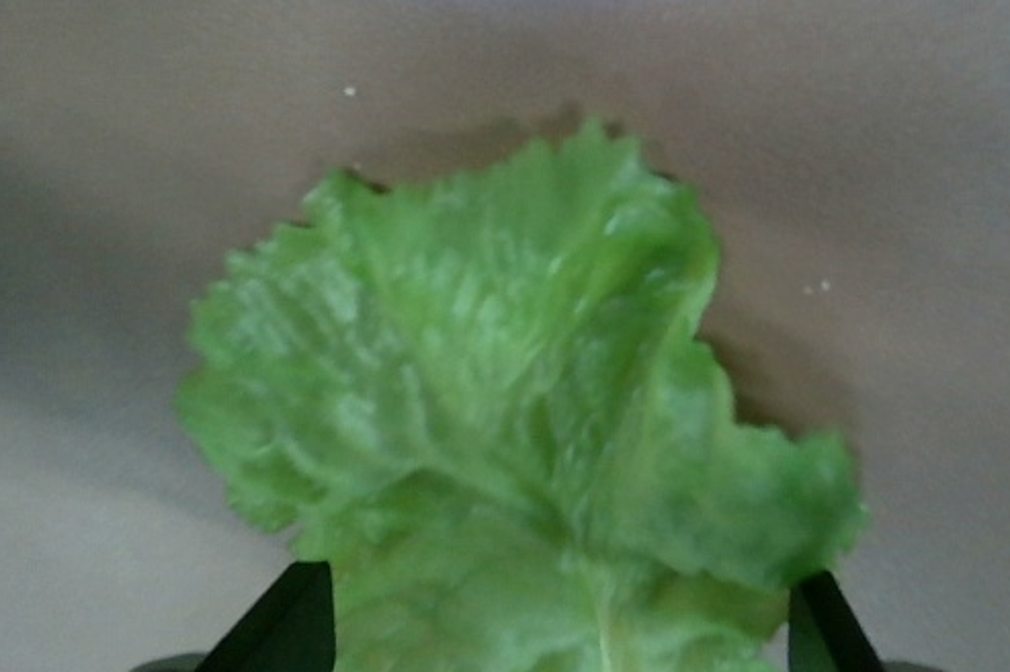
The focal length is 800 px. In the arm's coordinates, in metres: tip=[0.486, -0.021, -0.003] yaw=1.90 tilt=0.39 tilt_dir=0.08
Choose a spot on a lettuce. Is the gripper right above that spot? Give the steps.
Lettuce: pixel (457, 380)
Spot straight below the gripper: (567, 585)
Gap right in the image ~ -0.013 m
Gap up in the image ~ 0.060 m
Image right, in the arm's axes = (cos(yaw), sin(yaw)) = (cos(1.90), sin(1.90)) = (-0.323, 0.946)
Image up, in the arm's axes = (-sin(yaw), cos(yaw)) = (-0.946, -0.323)
Move = gap right * image right + gap up * image up = -0.013 * (-0.323, 0.946) + 0.060 * (-0.946, -0.323) = (-0.053, -0.032) m
Target = tip + move = (0.486, -0.021) + (-0.053, -0.032) = (0.433, -0.053) m
Length of the move = sqrt((-0.053)**2 + (-0.032)**2) = 0.062 m
Lined up (within 0.02 m)? 0.062 >= 0.02, so no
